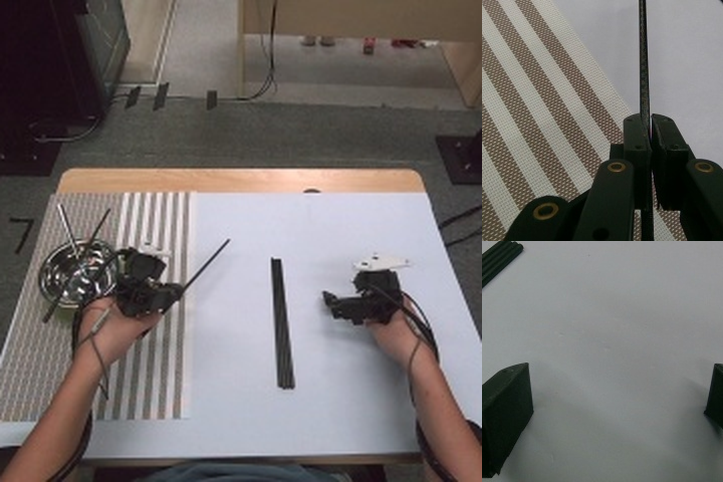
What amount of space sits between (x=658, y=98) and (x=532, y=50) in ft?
0.332

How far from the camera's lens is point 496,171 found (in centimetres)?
14.2

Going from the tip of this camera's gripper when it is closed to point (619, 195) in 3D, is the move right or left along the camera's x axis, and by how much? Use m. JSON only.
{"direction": "left", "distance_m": 0.018}

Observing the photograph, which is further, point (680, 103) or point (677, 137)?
point (680, 103)

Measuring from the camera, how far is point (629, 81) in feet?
0.545

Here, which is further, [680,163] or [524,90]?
[524,90]

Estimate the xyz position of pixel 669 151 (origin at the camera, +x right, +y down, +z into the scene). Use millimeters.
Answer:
(23, 11, 73)

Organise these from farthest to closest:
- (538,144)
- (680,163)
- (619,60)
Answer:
(619,60) → (538,144) → (680,163)

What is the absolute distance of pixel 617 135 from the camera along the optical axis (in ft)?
0.499

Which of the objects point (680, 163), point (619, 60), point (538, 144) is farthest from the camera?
point (619, 60)

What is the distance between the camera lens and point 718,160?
0.493ft

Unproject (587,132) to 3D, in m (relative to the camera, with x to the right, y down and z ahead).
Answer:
(-0.010, 0.008, 0.152)

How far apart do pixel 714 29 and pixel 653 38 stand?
6.0cm

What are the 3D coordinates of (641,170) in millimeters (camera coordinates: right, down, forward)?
(14, 18, 76)

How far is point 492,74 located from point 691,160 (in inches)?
5.81

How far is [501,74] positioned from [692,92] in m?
0.142

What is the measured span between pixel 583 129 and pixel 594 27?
0.287 ft

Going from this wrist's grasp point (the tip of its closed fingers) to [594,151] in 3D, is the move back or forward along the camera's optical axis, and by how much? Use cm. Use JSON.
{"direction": "forward", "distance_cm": 3.7}

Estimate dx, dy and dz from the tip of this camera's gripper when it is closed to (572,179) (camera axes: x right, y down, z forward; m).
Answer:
(-0.041, 0.030, 0.031)

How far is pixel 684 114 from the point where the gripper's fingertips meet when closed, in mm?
64

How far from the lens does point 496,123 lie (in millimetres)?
152

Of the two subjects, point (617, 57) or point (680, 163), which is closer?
point (680, 163)

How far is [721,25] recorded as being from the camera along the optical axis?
0.188 metres

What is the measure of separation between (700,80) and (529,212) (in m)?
0.159

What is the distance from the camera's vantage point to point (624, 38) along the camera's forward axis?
0.585 feet

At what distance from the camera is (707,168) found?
0.222 feet

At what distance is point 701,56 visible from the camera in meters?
0.177
